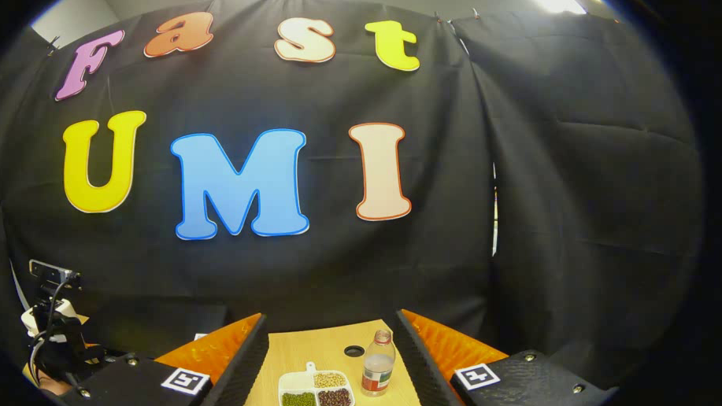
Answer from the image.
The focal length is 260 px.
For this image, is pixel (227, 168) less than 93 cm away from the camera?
Yes
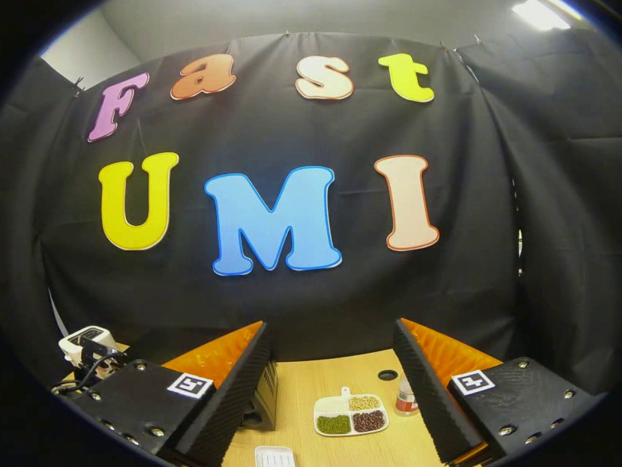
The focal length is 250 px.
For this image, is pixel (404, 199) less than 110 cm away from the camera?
Yes
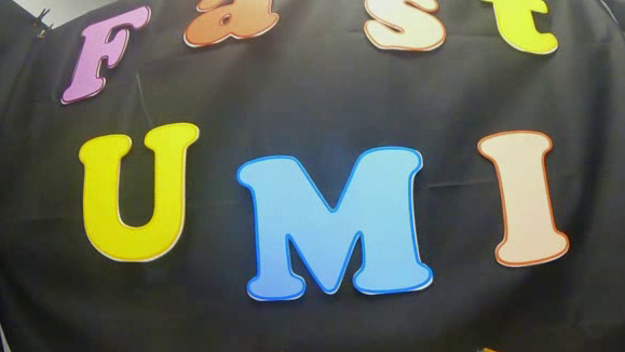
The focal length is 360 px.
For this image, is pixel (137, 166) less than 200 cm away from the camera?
Yes
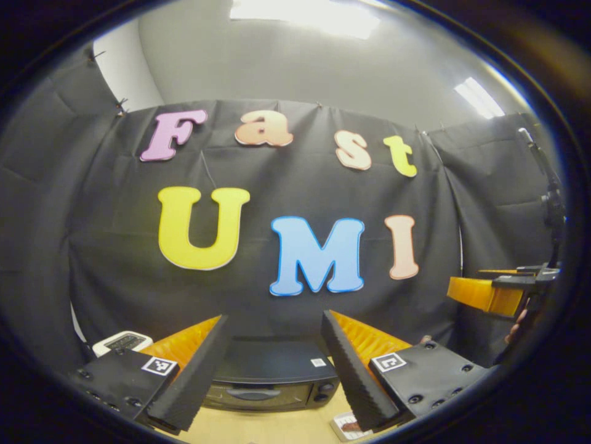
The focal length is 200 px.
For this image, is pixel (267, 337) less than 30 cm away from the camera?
No
